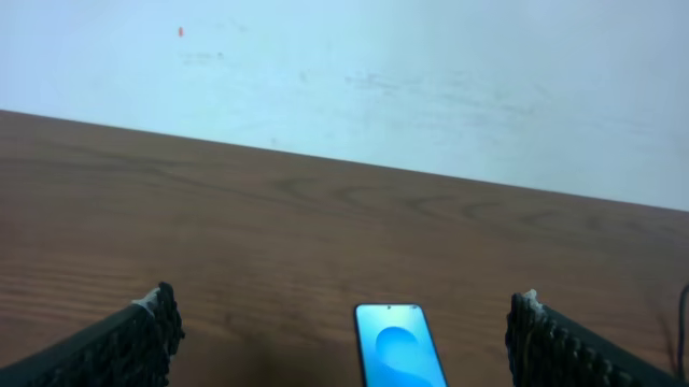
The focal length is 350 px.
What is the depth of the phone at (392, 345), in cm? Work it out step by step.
Real size ~ 7.4 cm
Opposite edges: (359, 345), (434, 345)
Size in the image = 434 - 359 = 75 px
Distance from the camera = focal length * real size / size in the image = 350 * 7.4 / 75 = 34.5 cm
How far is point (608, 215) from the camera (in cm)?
63.7
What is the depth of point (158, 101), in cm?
54.2
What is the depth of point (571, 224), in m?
0.59
